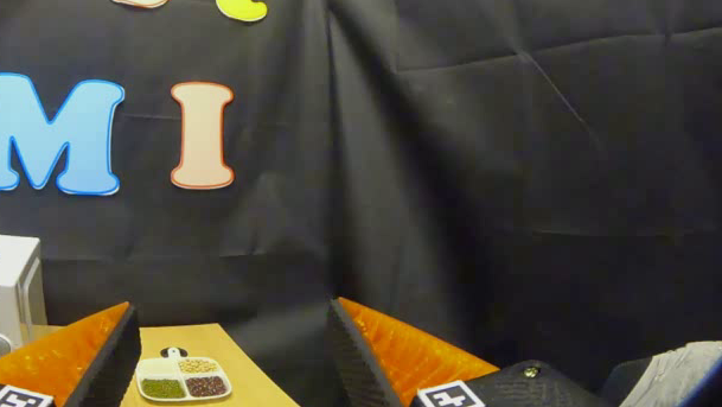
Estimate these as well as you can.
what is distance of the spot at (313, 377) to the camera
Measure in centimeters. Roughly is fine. 100
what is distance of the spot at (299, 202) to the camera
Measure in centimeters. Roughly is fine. 102
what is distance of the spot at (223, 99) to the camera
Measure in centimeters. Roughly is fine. 91
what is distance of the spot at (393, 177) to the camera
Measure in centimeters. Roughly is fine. 92
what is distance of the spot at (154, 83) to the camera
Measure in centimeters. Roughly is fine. 78
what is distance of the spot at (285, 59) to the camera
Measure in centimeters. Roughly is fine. 102
